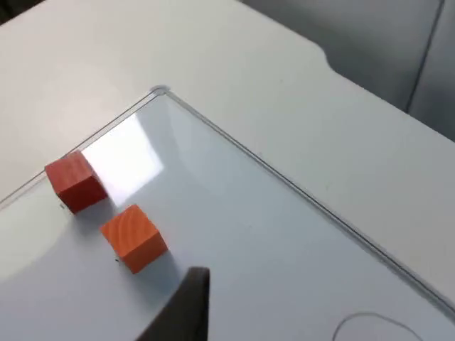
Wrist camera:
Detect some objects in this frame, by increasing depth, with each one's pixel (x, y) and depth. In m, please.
1. orange wooden cube: [136, 241]; 0.465 m
2. whiteboard: [282, 268]; 0.493 m
3. red wooden cube: [71, 177]; 0.528 m

